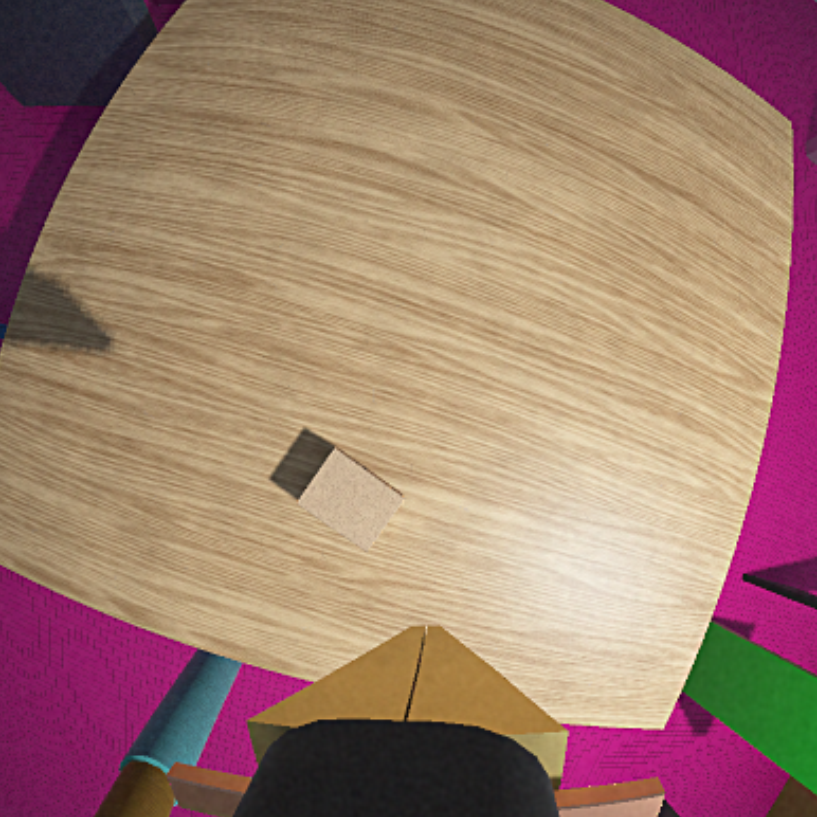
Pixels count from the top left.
Prompt: Is the box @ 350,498 left or right of the gripper, and by how much? [meters] Answer in JSON. Positive means right.
Response: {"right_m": -0.084}

Prompt: The box: how far in front of the fingers, along the direction the hand points? [meters] Answer in JSON.
Response: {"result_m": 0.267}

Prompt: How far must the fingertips go to be at point 439,235? [meters] Answer in JSON.
Response: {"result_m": 0.430}

Prompt: Point 559,426: how far in front of the fingers, along the direction the hand points? [meters] Answer in JSON.
Response: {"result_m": 0.354}

Prompt: Move the end effector until it points at point 559,426 — how far in each direction, sideways and vertical? [meters] Answer in JSON. Use signs: + is right and up.
Response: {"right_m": 0.122, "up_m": 0.061}

Prompt: Along the approach direction, how far must the gripper still advance to reach point 441,360? [meters] Answer in JSON.
Response: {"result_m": 0.333}

Prompt: In the gripper frame, how far must I translate up or down so I'm aligned with point 441,360? [meters] Answer in JSON. Use signs: + is up.
Response: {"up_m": 0.127}

